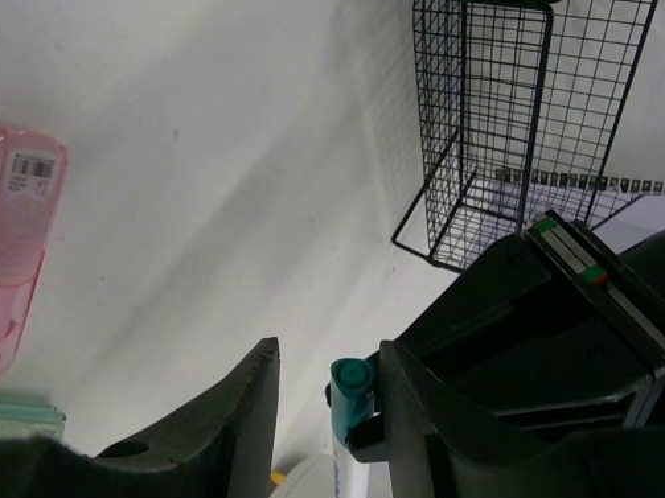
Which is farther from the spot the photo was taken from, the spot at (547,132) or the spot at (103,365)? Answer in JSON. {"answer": "spot at (547,132)"}
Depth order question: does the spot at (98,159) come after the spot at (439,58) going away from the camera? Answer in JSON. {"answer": false}
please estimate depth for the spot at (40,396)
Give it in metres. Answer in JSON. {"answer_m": 0.20}
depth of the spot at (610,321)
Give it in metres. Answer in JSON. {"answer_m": 0.14}
